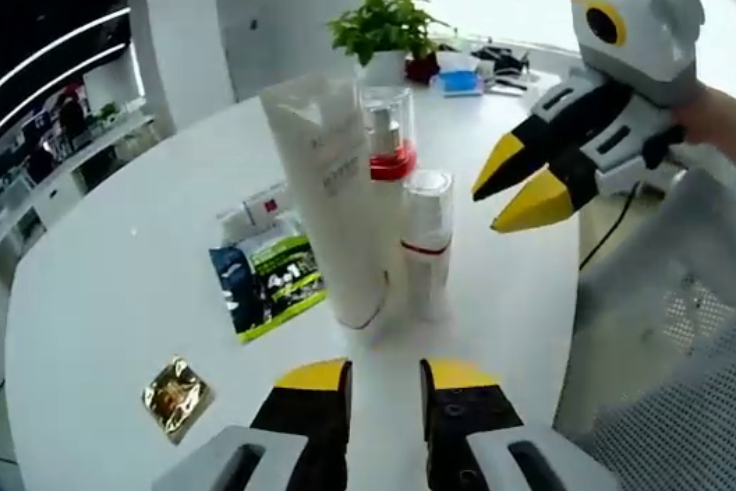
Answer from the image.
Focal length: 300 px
In image pixel coordinates, with x growing rightward, does the small bottle at pixel (427,229) have a smaller x value than the tall white tube at pixel (315,120)?

no

Is the small bottle at pixel (427,229)'s pixel column index in the image lower than the tall white tube at pixel (315,120)'s?

no

If a radar at the camera scanned the scene, which of the small bottle at pixel (427,229) or the tall white tube at pixel (315,120) would give the longer echo delay?

the small bottle

If something moved straight from the lens to each object at the same pace, which trip, to the tall white tube at pixel (315,120) or the small bottle at pixel (427,229), would be quicker?

the tall white tube

